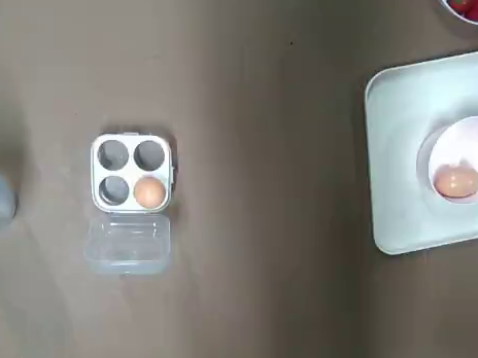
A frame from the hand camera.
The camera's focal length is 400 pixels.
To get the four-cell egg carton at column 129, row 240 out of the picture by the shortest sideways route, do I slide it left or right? left
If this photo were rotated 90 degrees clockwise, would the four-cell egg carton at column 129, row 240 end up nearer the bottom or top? top
